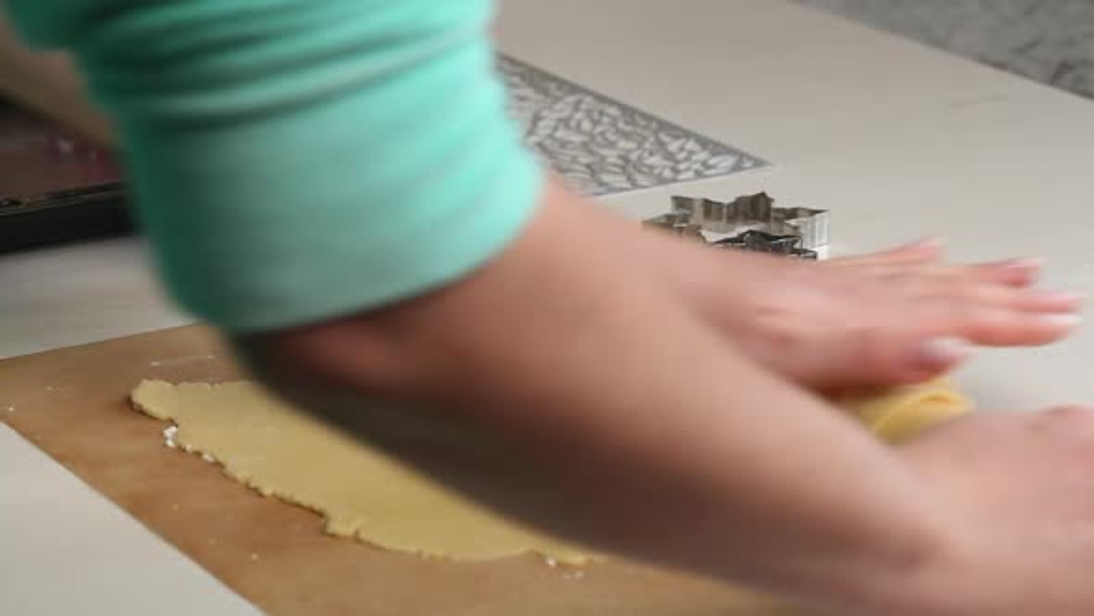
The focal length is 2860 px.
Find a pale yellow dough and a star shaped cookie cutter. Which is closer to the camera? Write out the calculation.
Pale yellow dough: at (407, 492), depth ≈ 115.8 cm
Star shaped cookie cutter: at (748, 225), depth ≈ 137.9 cm
Depths: 115.8 < 137.9
Closer: pale yellow dough
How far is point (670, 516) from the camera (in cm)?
78.0
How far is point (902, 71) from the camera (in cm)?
170.9
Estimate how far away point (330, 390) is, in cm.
76.5
